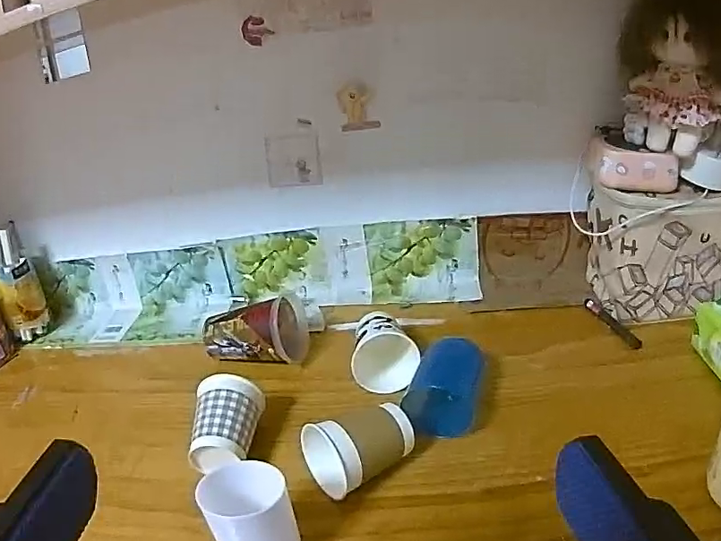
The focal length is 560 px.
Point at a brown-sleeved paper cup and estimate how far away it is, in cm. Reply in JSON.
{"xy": [356, 450], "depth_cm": 44.0}
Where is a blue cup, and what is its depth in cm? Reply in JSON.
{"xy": [445, 386], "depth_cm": 48.9}
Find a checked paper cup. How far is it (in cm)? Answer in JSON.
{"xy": [226, 420], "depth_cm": 49.5}
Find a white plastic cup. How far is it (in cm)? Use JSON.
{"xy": [250, 518], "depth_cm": 35.7}
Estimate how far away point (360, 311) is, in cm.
74.7
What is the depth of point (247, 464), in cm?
38.6
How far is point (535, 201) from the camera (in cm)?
70.4
